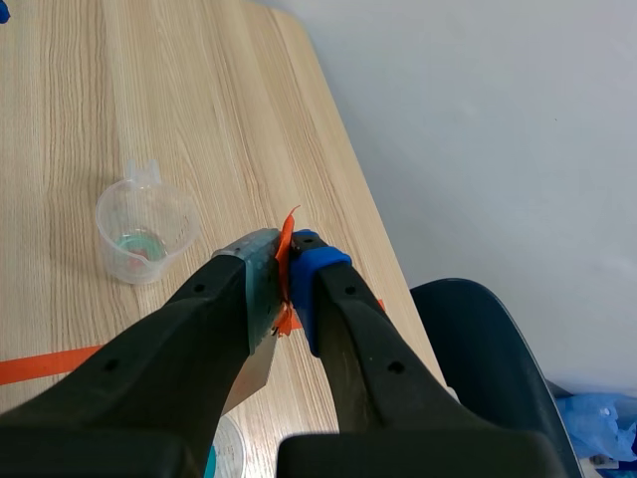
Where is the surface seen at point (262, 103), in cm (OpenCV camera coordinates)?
(-10.7, -22.9, 66.5)

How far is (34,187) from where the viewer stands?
16.54 inches

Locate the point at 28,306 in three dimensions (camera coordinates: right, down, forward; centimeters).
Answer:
(-28.4, 6.6, 36.8)

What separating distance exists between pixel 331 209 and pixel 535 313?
3.698 feet

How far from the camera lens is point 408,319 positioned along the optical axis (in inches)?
23.75

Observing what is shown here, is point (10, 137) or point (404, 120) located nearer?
point (10, 137)

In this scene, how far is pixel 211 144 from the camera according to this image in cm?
56.9

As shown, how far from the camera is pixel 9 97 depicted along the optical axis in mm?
453

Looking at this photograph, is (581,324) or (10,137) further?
(581,324)

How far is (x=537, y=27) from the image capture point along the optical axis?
0.739m

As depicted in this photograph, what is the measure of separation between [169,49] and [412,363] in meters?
0.688

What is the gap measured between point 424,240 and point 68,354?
1.074 m

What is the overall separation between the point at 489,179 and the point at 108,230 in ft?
3.003

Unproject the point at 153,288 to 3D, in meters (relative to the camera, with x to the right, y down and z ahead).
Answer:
(-0.192, 0.058, 0.435)

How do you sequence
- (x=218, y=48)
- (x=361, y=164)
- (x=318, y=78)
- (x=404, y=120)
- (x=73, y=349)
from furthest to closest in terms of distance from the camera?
1. (x=361, y=164)
2. (x=404, y=120)
3. (x=318, y=78)
4. (x=218, y=48)
5. (x=73, y=349)

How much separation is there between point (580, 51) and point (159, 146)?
2.599ft

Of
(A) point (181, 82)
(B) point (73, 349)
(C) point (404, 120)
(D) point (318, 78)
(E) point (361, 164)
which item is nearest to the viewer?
(B) point (73, 349)

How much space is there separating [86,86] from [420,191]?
0.853 meters

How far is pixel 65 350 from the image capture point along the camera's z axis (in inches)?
14.42

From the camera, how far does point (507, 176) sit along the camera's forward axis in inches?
39.62

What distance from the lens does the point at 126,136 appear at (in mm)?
506

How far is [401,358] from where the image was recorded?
0.223 feet

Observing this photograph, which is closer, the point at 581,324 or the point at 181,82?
the point at 181,82
